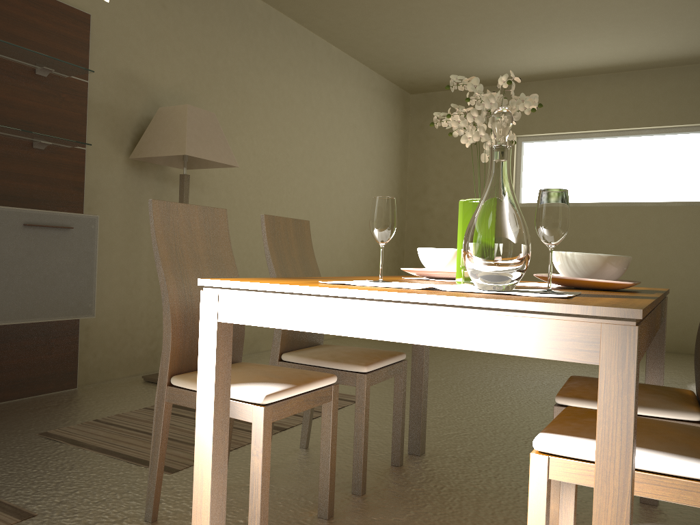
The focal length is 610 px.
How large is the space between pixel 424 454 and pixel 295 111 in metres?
3.78

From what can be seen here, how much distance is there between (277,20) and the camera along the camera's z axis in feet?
17.4

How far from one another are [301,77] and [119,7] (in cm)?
206

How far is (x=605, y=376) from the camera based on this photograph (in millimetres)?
1050

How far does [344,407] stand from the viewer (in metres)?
3.48

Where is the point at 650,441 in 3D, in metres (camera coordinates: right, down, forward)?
(0.65, 0.39, 1.32)

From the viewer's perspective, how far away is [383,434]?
2.97 m

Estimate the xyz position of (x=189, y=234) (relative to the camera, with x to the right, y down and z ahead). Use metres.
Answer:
(-0.54, -0.10, 2.03)

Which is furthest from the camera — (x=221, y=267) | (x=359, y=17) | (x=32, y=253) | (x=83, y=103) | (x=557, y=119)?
(x=557, y=119)

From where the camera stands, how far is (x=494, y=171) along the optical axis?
139 centimetres

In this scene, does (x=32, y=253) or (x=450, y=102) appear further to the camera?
(x=450, y=102)

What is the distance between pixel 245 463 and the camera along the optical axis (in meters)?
2.48

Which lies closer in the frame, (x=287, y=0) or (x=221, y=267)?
(x=221, y=267)

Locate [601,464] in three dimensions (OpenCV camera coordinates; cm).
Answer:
(44, 35, 105)

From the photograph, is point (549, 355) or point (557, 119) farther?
point (557, 119)

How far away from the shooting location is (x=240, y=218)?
196 inches

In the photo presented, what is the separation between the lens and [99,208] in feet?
12.5

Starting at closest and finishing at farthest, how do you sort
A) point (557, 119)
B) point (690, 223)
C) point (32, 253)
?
point (32, 253), point (690, 223), point (557, 119)

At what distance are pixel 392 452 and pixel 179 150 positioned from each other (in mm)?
2249

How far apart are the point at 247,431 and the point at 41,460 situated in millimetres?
889

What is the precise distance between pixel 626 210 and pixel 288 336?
5.32m

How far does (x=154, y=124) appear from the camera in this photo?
391 cm

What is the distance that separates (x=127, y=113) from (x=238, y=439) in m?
2.34
